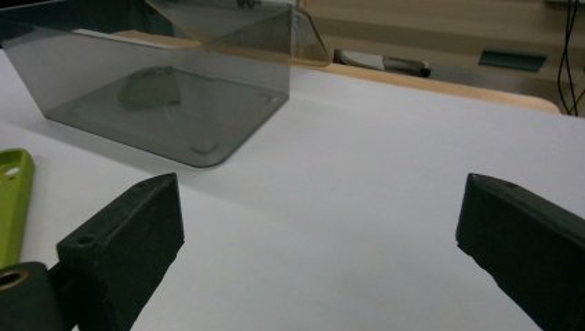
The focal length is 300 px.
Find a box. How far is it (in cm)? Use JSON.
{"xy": [155, 72], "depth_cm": 20.3}
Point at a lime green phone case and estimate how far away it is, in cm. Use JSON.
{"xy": [17, 166], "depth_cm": 24.7}
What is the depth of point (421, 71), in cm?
188.2
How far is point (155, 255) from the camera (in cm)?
7.6
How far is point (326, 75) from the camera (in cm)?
40.4
